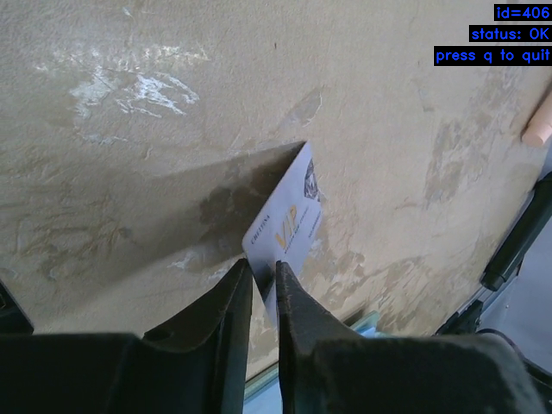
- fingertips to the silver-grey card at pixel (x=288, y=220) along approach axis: 1.0 in
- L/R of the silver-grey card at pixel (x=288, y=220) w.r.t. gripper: right
